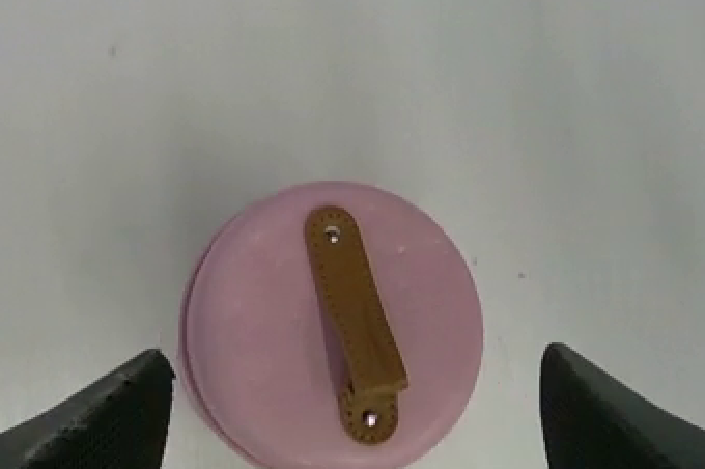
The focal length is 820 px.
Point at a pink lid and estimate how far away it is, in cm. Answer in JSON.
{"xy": [258, 362], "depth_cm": 26.9}
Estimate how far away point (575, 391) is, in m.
0.123
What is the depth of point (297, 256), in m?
0.279
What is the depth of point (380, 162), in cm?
46.7
